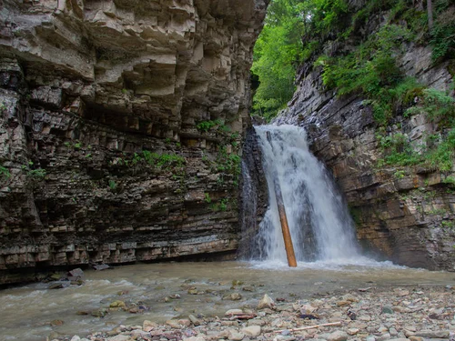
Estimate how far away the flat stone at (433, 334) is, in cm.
350.6
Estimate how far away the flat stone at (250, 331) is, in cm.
385.2
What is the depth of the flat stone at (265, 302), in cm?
512.3
